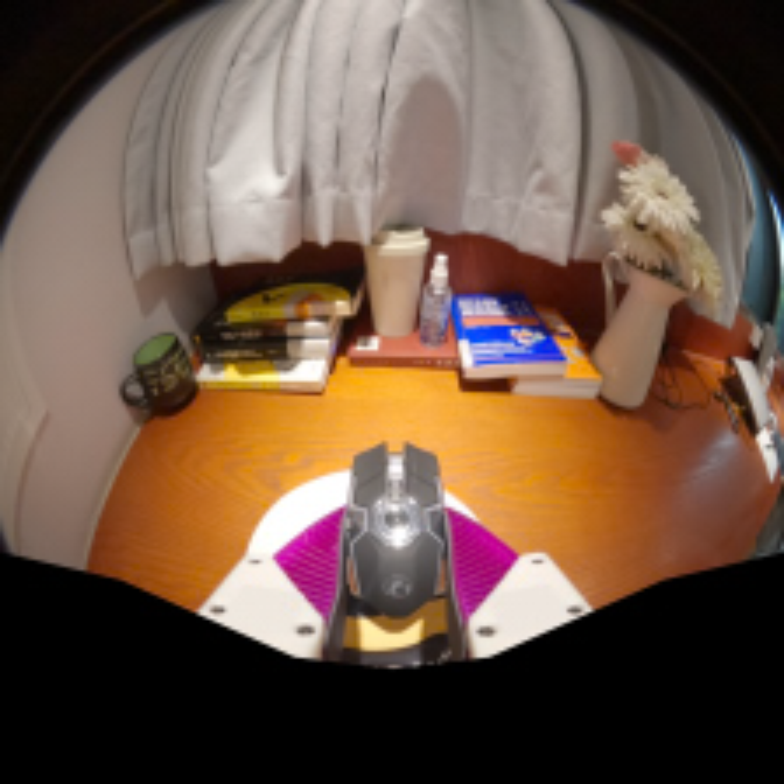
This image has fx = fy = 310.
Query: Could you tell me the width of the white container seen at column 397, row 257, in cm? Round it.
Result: approx. 7 cm
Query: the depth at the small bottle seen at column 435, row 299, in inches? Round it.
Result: approx. 16 in
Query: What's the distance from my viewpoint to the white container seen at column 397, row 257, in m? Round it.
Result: approx. 0.38 m
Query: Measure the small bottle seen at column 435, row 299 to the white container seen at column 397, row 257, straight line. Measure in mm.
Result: approx. 77 mm
